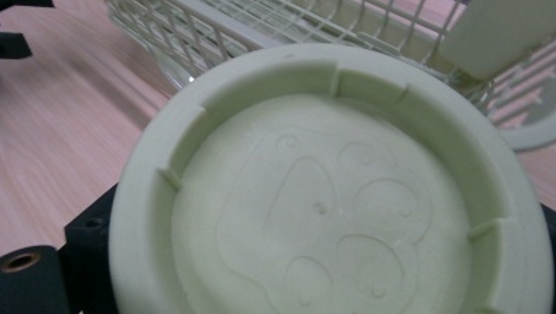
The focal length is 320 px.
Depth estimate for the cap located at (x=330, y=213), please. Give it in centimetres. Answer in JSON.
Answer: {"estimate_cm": 7.5}
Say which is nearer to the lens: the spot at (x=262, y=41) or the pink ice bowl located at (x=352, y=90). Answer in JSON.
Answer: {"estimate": null}
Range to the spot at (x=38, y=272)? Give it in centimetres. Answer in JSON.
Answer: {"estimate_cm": 5.5}
